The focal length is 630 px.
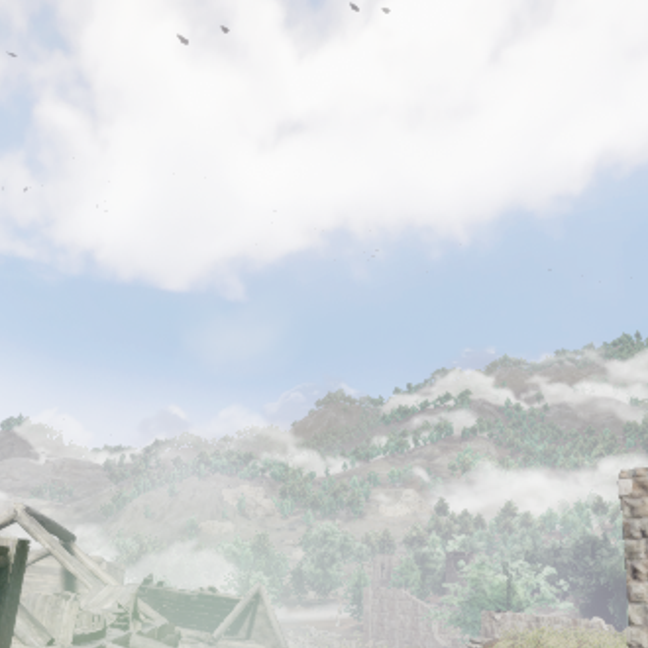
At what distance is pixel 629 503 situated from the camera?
436 inches

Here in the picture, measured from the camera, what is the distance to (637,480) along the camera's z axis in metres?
11.1

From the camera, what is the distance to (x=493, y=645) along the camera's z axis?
18669mm

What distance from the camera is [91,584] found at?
56.2 ft

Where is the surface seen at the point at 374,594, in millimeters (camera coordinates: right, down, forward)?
(5263, 31468, 70479)

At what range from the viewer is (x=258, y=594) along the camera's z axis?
34669mm

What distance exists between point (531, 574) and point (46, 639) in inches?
1874

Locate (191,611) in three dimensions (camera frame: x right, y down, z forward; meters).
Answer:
(-8.00, 17.35, 34.75)

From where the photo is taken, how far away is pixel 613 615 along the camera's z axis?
191 feet

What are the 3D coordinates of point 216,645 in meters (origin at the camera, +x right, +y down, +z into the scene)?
(-5.30, 15.84, 28.45)

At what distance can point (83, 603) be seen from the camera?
15.3 m

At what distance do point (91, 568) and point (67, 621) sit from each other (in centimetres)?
1331

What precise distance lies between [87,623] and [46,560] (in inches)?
470

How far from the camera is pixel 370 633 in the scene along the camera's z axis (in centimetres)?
6914

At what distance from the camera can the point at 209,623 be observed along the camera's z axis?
35476 mm
